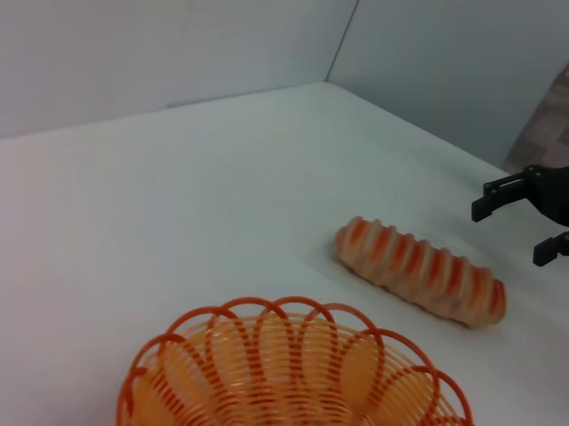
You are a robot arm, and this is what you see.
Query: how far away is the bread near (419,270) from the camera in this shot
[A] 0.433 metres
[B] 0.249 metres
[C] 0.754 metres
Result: [A] 0.433 metres
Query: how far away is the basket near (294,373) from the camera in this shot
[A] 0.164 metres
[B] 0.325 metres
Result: [B] 0.325 metres
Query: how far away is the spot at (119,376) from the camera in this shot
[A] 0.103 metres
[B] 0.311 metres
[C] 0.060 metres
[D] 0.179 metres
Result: [B] 0.311 metres
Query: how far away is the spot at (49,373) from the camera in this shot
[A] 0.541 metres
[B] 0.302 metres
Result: [B] 0.302 metres
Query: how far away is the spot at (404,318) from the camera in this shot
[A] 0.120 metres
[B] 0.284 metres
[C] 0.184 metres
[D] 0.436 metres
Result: [D] 0.436 metres
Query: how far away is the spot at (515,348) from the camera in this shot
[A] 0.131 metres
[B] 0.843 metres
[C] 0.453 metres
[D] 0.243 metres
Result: [C] 0.453 metres
